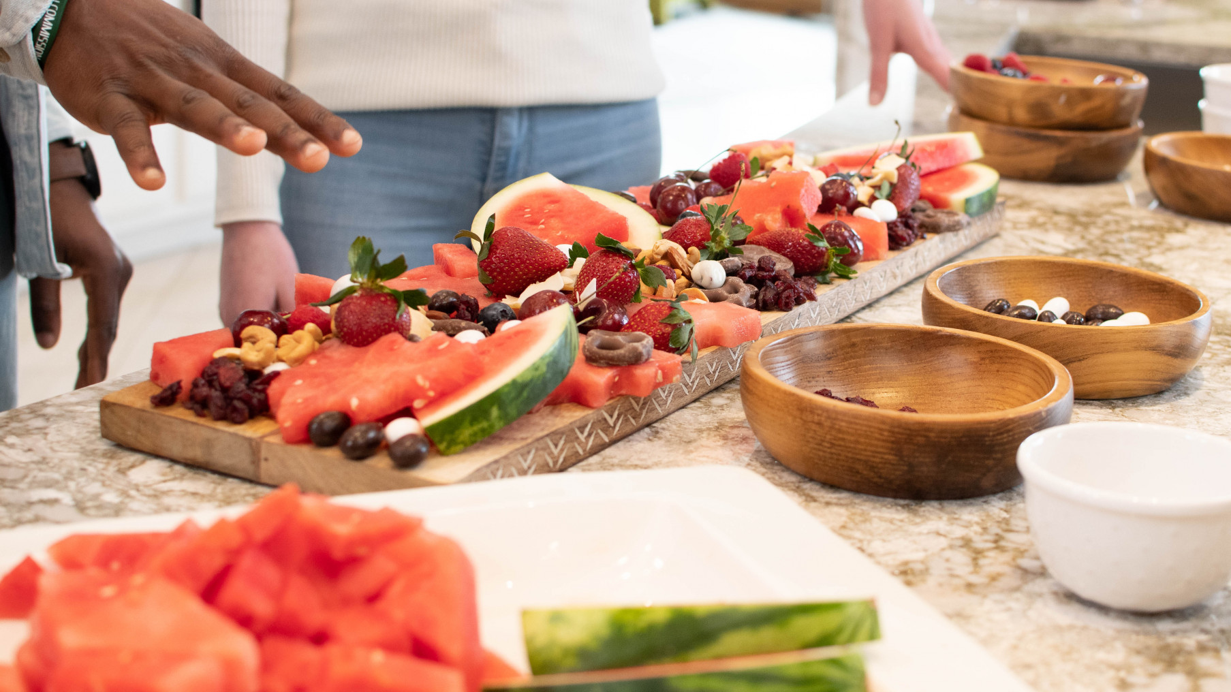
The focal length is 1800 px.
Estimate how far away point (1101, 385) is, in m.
0.95
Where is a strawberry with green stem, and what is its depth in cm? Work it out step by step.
Position in the image: (372, 298)
Opposite edges: (361, 344), (372, 241)
Apparent size = √((372 − 361)² + (344 − 241)²) = 104 px
Real size ≈ 5.1 cm
Distance from the camera = focal length × real size ÷ apparent size = 1800 × 5.1 ÷ 104 = 88.3 cm
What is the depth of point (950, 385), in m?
0.91
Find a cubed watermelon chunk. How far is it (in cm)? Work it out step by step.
Position in the image: (614, 380)
Opposite edges: (545, 400), (680, 366)
Apparent size = √((680 − 545)² + (400 − 366)²) = 139 px
Real size ≈ 6.8 cm
Distance from the camera = focal length × real size ÷ apparent size = 1800 × 6.8 ÷ 139 = 88.1 cm
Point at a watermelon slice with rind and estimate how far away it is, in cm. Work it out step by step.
Position in the image: (568, 212)
Opposite edges: (482, 204), (659, 227)
Apparent size = √((659 − 482)² + (227 − 204)²) = 178 px
Real size ≈ 10.9 cm
Distance from the camera = focal length × real size ÷ apparent size = 1800 × 10.9 ÷ 178 = 110.2 cm
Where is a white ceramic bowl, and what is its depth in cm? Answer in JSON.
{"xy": [1140, 509], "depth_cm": 72.9}
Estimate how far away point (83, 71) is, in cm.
89.8
